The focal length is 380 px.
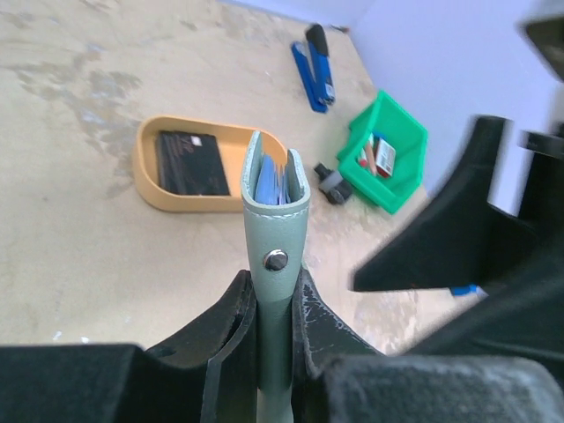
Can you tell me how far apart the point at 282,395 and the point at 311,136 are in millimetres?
523

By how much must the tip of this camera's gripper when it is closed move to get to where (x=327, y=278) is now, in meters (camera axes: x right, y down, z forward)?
(0.062, 0.063, 0.357)

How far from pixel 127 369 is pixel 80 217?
381mm

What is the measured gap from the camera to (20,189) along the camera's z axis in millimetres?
352

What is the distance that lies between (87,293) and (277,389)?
283 mm

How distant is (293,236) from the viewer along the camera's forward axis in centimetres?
10.3

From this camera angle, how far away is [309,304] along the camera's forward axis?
0.10 m

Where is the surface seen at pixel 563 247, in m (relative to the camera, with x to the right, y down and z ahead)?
(0.101, 0.013, 0.130)

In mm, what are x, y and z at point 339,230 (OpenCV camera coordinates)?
(85, 28, 556)

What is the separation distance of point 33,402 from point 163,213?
15.86 inches

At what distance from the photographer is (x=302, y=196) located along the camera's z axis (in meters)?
0.10

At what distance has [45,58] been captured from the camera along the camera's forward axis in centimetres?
42.0

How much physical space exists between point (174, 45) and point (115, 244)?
1.007 feet

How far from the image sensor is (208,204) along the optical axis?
0.42 metres

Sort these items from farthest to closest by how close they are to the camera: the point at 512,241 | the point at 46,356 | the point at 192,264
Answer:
the point at 192,264, the point at 512,241, the point at 46,356

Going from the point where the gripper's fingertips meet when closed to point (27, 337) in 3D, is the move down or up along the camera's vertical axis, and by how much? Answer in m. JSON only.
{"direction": "down", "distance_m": 0.074}

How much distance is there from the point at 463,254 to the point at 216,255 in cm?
28.2

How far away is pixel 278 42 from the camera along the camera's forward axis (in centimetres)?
67.3

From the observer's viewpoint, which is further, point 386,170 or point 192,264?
point 386,170

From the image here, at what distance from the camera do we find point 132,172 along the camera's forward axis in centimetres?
41.9

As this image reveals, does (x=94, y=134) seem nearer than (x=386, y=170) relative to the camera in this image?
Yes

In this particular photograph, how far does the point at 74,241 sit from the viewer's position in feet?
1.17

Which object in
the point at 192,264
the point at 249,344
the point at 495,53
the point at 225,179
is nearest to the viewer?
the point at 249,344

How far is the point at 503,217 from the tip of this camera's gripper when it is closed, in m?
0.14

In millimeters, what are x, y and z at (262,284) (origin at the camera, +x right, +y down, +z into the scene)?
(-6, 21, 108)

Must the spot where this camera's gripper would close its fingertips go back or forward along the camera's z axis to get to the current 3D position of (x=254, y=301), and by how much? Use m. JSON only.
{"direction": "back", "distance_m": 0.042}

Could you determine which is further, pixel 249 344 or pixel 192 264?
pixel 192 264
